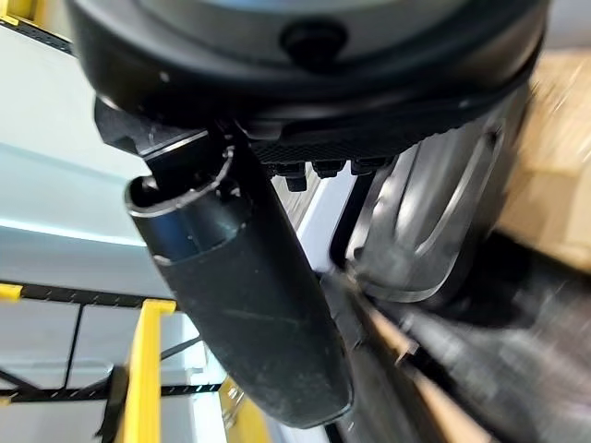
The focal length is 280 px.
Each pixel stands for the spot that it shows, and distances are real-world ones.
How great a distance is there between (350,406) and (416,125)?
98mm

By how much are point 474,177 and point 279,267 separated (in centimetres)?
25.6

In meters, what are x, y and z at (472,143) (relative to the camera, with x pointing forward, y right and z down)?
(0.263, 0.169, -0.082)

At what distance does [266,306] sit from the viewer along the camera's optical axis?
0.073m

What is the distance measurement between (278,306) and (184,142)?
0.046 metres

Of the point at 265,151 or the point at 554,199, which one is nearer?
the point at 265,151

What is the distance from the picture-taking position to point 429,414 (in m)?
0.276

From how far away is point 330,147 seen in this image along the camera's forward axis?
72mm

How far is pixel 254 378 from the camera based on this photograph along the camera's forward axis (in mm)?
85

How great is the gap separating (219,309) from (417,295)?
0.840ft

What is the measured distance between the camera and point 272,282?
0.231ft

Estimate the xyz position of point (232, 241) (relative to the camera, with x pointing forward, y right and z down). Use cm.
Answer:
(6.3, -1.4, 0.3)

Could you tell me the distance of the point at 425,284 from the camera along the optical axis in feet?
0.888

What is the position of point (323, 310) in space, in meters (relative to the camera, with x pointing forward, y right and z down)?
(0.087, 0.009, 0.025)

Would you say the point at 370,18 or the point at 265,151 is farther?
the point at 265,151

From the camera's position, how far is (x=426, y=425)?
275 mm

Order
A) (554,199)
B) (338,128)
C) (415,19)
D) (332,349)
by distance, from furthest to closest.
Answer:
(554,199)
(332,349)
(338,128)
(415,19)

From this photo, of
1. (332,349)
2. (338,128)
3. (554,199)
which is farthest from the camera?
(554,199)

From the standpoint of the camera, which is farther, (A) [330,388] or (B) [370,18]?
(A) [330,388]

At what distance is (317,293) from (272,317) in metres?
0.017

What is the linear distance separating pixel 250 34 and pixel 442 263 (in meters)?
0.267

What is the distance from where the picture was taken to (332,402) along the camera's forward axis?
0.096 m

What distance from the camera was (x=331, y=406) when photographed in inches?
3.80
